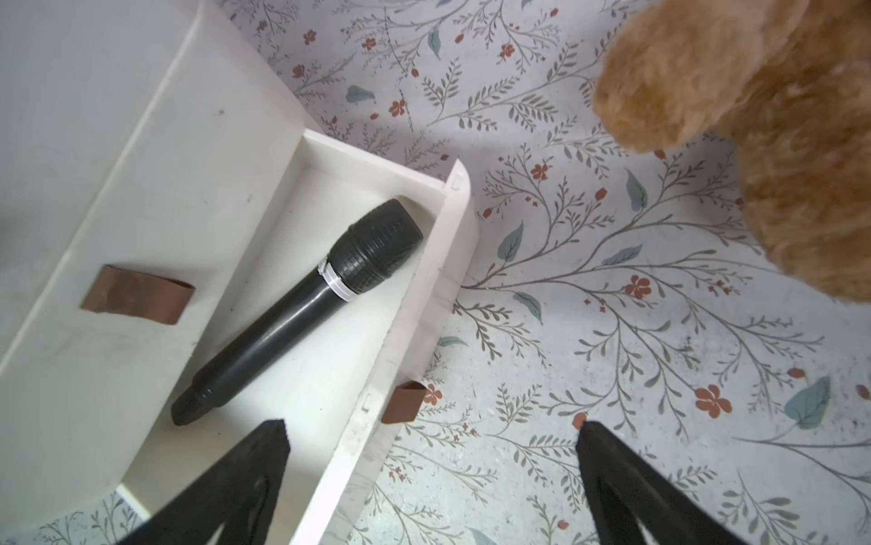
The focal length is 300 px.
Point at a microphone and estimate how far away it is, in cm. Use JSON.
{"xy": [376, 245], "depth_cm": 20.9}
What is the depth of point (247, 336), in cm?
23.5
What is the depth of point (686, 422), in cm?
19.2
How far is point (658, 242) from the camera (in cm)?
21.5
